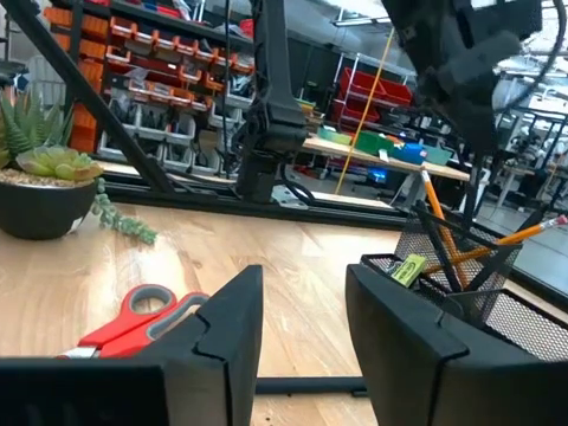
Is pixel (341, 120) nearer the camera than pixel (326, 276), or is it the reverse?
pixel (326, 276)
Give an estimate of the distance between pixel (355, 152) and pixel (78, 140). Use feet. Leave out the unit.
5.4
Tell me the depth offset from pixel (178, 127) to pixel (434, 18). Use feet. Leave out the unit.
-5.6
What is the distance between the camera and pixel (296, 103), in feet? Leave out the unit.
1.8
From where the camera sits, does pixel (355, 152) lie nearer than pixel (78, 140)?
No.
